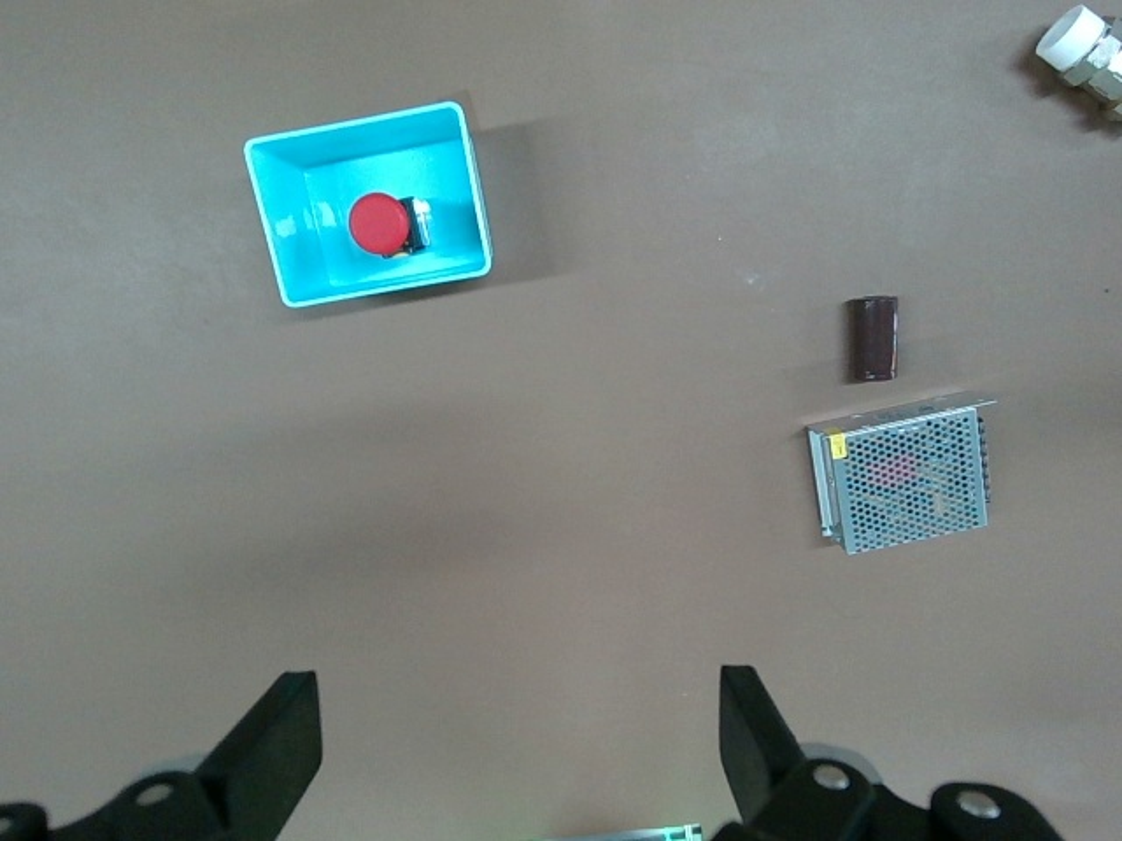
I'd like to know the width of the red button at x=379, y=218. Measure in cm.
Around 3.9cm
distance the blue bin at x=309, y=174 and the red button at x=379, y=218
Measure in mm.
Around 109mm
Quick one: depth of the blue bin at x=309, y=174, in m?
Around 0.495m
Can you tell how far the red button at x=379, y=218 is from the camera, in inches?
Around 16.9in
